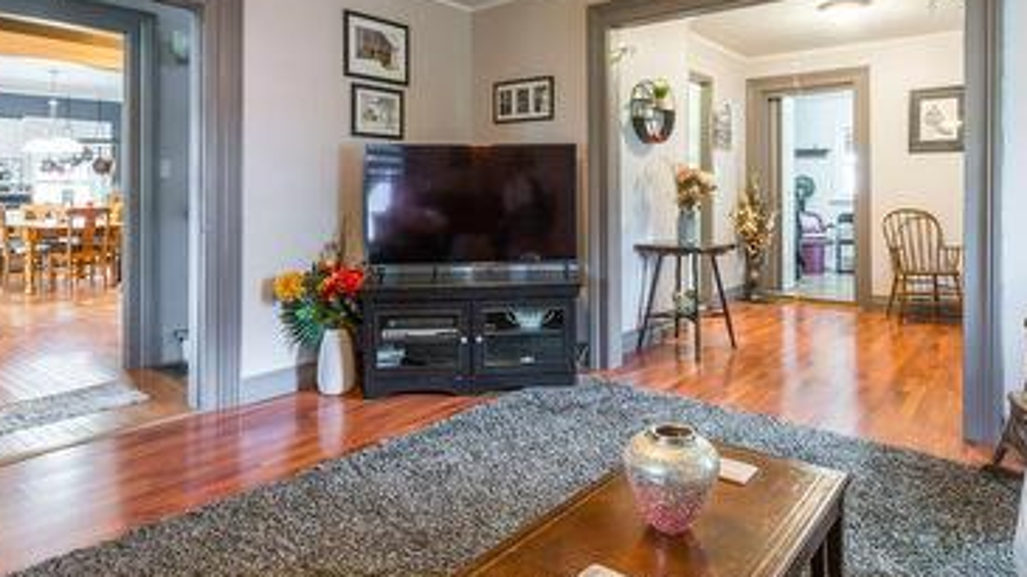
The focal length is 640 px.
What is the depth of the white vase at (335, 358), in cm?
336.5
